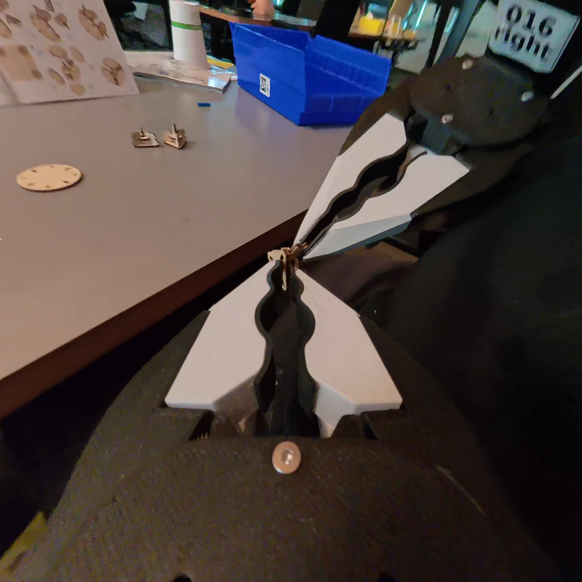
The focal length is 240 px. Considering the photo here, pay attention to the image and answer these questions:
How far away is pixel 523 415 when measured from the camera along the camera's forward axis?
9.5cm

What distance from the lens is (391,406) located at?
64 millimetres

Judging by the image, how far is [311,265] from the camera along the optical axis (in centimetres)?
29.5

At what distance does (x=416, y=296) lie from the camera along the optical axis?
6.02 inches

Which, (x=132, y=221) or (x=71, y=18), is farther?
(x=71, y=18)

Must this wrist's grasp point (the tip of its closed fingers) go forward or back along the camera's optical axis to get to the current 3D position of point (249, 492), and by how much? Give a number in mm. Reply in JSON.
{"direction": "back", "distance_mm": 107}

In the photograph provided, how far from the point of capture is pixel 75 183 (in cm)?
26.1

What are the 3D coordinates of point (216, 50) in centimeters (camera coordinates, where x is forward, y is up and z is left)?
(206.4, 203.3, 62.6)

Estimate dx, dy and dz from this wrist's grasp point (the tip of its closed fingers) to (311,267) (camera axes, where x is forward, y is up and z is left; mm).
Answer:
(140, 13, -24)

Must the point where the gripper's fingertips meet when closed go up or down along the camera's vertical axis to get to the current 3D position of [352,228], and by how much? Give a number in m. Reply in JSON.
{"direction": "up", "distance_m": 0.022}

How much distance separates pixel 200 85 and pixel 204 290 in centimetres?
54.7

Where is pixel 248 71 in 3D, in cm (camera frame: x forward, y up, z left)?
(52.6, 47.3, 9.2)

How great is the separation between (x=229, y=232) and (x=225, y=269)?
0.130 ft

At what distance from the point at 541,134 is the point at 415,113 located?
0.231 ft

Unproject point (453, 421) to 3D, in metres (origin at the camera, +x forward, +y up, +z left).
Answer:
(0.061, -0.032, -0.040)

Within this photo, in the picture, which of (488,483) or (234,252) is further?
(234,252)

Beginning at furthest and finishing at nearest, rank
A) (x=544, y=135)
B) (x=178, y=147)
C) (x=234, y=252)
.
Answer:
1. (x=178, y=147)
2. (x=234, y=252)
3. (x=544, y=135)

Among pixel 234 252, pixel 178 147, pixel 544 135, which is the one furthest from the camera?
pixel 178 147

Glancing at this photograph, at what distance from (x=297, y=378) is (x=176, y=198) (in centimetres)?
22.8

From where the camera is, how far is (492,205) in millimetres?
150

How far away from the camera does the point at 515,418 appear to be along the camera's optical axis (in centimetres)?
9.7

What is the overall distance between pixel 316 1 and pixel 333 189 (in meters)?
6.70

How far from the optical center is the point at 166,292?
19.5cm

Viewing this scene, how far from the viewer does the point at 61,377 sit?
6.54 inches

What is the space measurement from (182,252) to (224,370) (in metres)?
0.17

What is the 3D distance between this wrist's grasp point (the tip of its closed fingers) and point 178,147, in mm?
306

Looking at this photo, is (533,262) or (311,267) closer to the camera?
(533,262)
